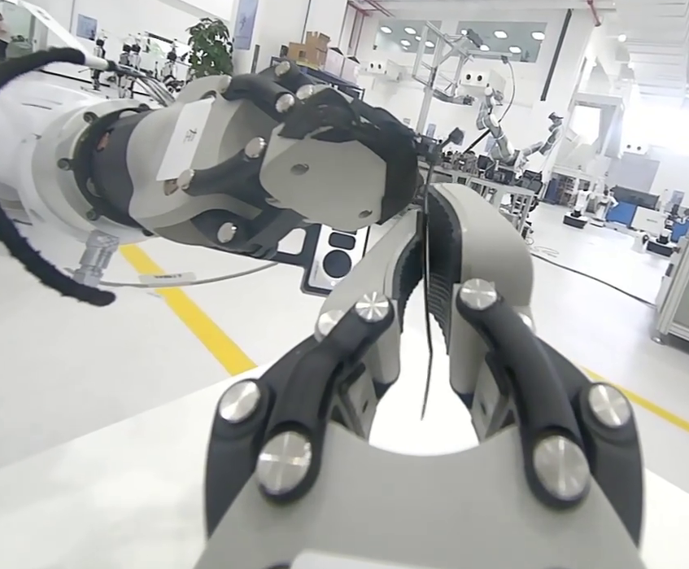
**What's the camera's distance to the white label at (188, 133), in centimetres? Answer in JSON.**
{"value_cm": 15.7}

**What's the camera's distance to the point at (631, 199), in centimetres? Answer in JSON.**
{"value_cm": 530.5}

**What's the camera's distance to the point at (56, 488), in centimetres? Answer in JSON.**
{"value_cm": 38.0}

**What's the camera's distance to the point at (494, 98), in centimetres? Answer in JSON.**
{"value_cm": 350.5}

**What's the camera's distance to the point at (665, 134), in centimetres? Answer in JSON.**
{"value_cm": 496.8}

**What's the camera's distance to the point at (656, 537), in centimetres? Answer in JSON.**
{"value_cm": 38.6}

